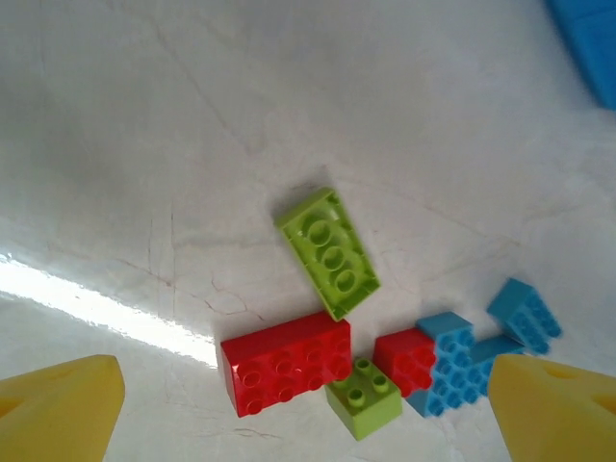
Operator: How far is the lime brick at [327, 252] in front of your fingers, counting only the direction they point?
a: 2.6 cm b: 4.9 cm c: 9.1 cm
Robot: c
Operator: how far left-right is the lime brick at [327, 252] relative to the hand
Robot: right 1.1 cm
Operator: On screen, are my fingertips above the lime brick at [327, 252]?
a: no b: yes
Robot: a
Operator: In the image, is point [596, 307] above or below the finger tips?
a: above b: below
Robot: a
